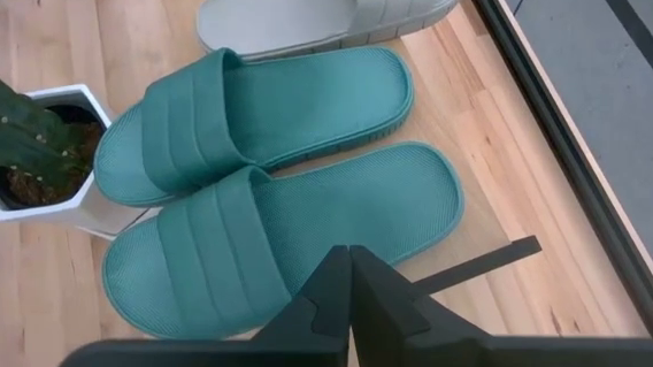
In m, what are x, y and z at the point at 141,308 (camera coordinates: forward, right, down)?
(0.243, -0.125, 0.085)

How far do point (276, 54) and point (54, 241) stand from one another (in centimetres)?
38.2

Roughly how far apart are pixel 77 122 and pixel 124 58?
21.1 centimetres

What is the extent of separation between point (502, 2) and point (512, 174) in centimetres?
23.9

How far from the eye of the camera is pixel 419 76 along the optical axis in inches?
19.43

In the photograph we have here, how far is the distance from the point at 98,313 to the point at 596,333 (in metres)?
0.554

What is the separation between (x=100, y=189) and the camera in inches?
11.16

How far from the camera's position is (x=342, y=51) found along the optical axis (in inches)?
12.23

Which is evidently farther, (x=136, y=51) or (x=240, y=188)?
(x=136, y=51)

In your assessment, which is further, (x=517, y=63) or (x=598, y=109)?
(x=598, y=109)

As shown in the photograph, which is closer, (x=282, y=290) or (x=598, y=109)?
(x=282, y=290)

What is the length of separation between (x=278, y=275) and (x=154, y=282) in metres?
0.090

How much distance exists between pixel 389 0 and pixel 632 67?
5.379 feet

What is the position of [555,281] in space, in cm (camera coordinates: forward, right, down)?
(40.6, 25.1, 10.7)

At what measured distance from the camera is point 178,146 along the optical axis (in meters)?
0.256

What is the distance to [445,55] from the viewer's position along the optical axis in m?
0.501

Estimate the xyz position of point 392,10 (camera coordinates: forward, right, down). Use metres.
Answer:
(0.294, 0.052, -0.135)

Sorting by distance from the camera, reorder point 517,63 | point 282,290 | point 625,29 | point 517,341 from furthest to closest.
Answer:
point 625,29 > point 517,63 > point 282,290 > point 517,341

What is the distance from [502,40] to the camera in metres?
0.488

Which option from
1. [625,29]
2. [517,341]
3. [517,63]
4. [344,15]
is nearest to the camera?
[517,341]

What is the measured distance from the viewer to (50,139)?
0.311m

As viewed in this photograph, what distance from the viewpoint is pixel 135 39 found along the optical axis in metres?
0.545

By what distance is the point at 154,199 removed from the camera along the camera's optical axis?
277mm
